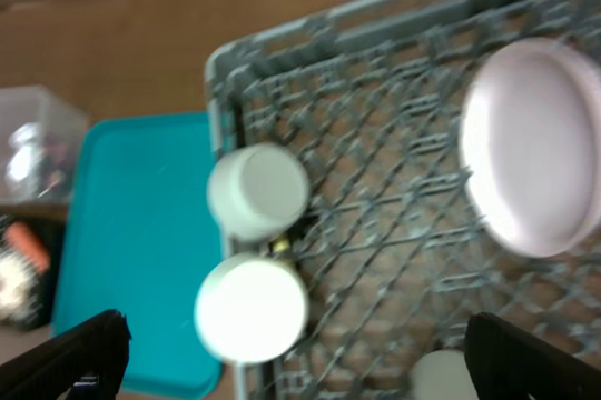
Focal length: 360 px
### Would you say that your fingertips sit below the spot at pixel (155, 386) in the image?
no

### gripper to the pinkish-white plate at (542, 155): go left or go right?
right

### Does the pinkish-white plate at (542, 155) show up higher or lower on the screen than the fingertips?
higher

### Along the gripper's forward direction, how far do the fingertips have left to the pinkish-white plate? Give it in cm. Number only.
23.4

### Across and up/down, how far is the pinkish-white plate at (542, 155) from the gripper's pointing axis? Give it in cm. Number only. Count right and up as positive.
21.6, -2.5

